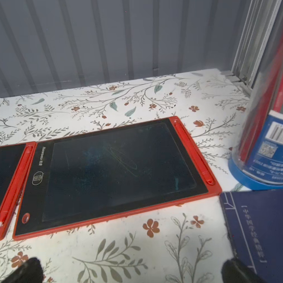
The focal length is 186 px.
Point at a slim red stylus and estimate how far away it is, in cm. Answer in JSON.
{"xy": [193, 151], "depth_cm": 23.8}
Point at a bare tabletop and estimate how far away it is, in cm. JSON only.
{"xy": [136, 223], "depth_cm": 18.3}
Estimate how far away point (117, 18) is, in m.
0.350
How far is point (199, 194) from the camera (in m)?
0.196
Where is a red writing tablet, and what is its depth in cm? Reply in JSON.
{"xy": [119, 172], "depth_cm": 22.3}
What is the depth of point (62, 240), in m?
0.177
